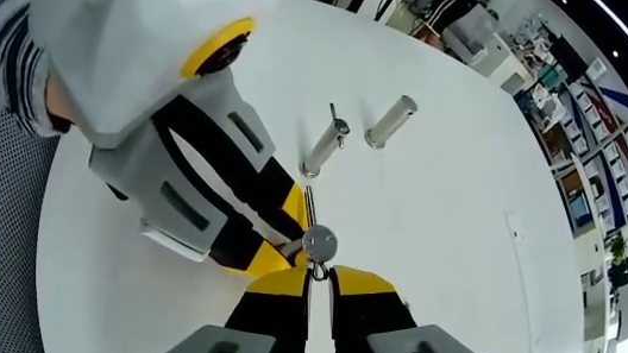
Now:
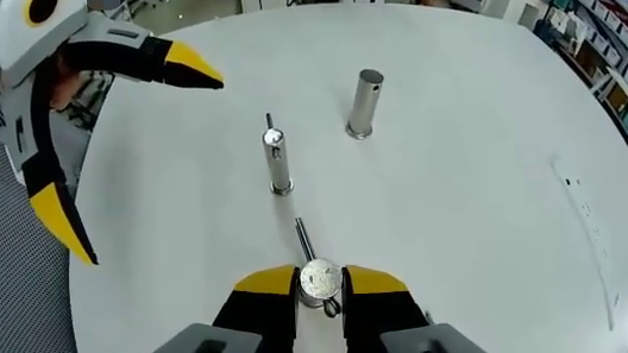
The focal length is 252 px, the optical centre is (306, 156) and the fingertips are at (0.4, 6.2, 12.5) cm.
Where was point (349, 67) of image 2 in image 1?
[373, 83]
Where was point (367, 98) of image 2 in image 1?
[399, 118]
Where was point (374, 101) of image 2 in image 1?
[401, 123]
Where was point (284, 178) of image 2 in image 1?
[321, 163]
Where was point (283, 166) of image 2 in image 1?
[330, 153]
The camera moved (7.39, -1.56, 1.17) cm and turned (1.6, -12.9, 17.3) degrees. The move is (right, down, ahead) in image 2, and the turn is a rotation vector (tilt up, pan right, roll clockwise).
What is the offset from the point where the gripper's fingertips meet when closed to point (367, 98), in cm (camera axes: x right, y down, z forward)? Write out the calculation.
Match in image 1: (399, 118)
Lens distortion: small
Without the rotation = (399, 118) rotated by (-1.6, 12.9, -17.3) degrees = (452, 83)
Shift in x = 452 - 367 = 85 px
Pixels from centre = 452 - 306 = 146 px
Depth = (focal length * move right - pixels from centre * move ahead) / shift = (252 * 7.39 - 146 * 1.17) / 85 = (1862.28 - 170.82) / 85 = 1691.46 / 85 = 19.9 cm
Right of the camera: about 5.0 cm
Down from the camera: about -4.8 cm
Offset = (right, down, depth) - fingertips = (5.0, -4.8, 19.9) - (0.4, 6.2, 12.5) = (4.6, -11.0, 7.4) cm
Would the fingertips close on that exact spot? no
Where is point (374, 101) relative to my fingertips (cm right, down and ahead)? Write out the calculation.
Match in image 1: (401, 123)
Lens distortion: small
Without the rotation = (401, 123) rotated by (-1.6, 12.9, -17.3) degrees = (456, 88)
Shift in x = 456 - 374 = 82 px
Pixels from centre = 456 - 306 = 150 px
Depth = (focal length * move right - pixels from centre * move ahead) / shift = (252 * 7.39 - 150 * 1.17) / 82 = (1862.28 - 175.5) / 82 = 1686.78 / 82 = 20.6 cm
Right of the camera: about 5.7 cm
Down from the camera: about -4.7 cm
Offset = (right, down, depth) - fingertips = (5.7, -4.7, 20.6) - (0.4, 6.2, 12.5) = (5.3, -10.9, 8.1) cm
Would the fingertips close on that exact spot? no
